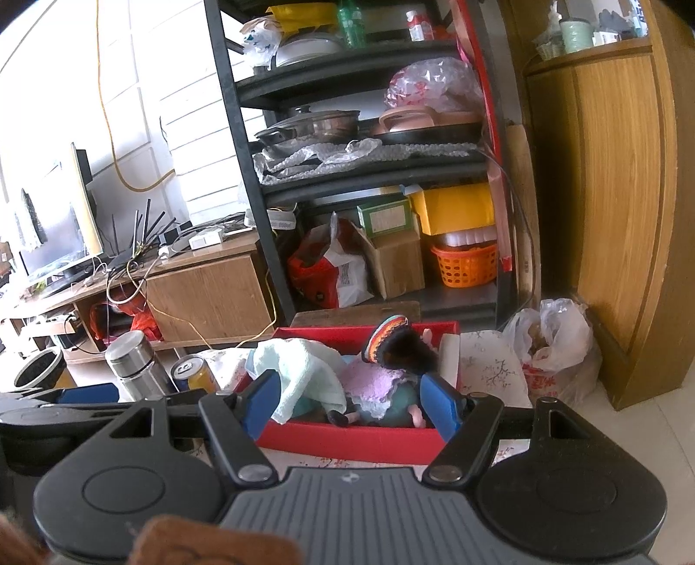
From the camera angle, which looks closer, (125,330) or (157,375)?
(157,375)

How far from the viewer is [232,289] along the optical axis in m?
0.817

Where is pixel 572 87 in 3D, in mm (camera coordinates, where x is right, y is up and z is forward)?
(527, 511, 503)

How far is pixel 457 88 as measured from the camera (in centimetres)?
53.9

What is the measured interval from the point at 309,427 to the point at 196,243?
0.729 meters

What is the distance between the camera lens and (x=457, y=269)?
2.776ft

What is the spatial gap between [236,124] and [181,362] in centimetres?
51.1

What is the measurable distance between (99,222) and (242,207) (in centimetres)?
70.2

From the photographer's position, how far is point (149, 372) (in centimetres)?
32.6

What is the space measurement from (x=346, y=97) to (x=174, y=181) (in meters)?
0.713

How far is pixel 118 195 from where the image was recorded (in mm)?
1038

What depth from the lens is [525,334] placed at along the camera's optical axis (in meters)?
0.656

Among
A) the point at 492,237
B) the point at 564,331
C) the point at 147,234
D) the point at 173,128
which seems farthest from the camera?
the point at 147,234

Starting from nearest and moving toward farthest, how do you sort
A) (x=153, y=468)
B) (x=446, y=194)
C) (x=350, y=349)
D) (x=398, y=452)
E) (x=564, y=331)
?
(x=153, y=468) < (x=398, y=452) < (x=350, y=349) < (x=564, y=331) < (x=446, y=194)

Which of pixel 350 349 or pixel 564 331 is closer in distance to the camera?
pixel 350 349

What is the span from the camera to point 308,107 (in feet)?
2.240

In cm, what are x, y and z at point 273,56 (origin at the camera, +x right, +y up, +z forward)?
(-19.4, 61.4, 62.2)

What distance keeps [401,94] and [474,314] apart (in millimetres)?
560

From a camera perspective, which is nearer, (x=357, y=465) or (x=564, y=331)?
(x=357, y=465)

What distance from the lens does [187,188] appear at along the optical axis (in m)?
1.010

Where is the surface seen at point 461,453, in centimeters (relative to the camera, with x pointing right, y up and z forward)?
(2.4, -3.3, 6.2)

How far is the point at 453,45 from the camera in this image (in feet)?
1.581

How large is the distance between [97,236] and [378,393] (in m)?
1.279
